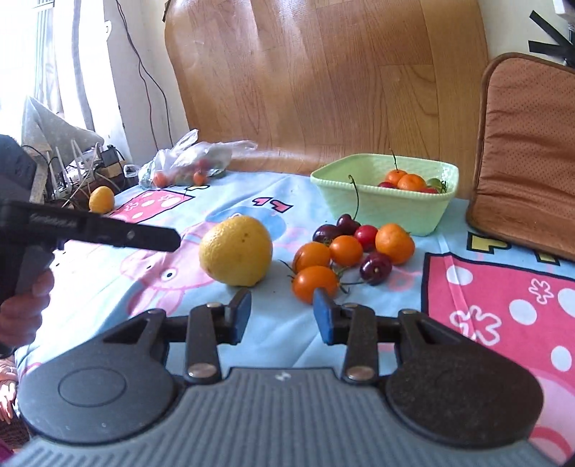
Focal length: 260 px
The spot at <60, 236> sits 0.12 m from the camera.
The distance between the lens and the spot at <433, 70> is 0.30 m.
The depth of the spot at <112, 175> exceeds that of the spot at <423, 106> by 0.38 m.
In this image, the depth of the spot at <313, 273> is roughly 0.20 m.
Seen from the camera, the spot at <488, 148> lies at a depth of 0.29 m.
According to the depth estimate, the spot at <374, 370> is 0.05 m from the camera.
